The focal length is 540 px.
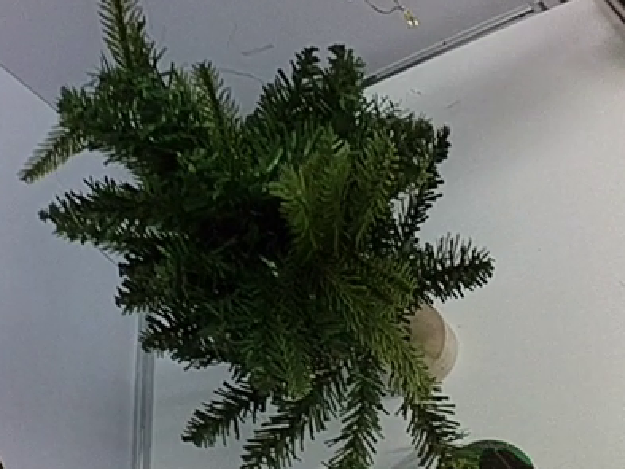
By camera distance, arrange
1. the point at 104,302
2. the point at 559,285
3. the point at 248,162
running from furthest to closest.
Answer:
the point at 104,302 → the point at 559,285 → the point at 248,162

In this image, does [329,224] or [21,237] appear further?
[21,237]

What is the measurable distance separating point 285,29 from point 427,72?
19.5cm

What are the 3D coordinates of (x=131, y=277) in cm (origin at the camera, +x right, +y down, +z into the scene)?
(-9.7, 2.4, 27.9)

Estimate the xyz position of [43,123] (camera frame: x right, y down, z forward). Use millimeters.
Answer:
(-384, -160, 701)

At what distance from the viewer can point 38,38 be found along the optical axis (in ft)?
2.055

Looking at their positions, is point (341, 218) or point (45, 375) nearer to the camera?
point (341, 218)

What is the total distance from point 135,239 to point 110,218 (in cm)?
1.7

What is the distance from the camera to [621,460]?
379 mm

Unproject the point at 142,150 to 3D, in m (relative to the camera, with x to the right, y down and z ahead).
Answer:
(-0.080, -0.040, 0.246)

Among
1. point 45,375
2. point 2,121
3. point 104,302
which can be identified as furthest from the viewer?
point 104,302

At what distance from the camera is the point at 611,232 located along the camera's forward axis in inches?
18.60

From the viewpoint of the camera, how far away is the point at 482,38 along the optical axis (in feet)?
2.170

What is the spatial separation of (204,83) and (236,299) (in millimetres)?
109

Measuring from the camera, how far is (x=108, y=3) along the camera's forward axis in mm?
217

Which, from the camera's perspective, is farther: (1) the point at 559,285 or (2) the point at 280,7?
(2) the point at 280,7

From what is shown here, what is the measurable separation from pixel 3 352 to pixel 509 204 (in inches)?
22.41

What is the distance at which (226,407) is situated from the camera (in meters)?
0.350

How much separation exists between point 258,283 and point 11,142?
0.533m

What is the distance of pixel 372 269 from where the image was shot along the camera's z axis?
24.6cm

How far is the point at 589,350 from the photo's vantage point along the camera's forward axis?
437 millimetres

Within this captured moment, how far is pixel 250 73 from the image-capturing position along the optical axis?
72.8cm

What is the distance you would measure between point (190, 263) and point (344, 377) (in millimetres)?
160
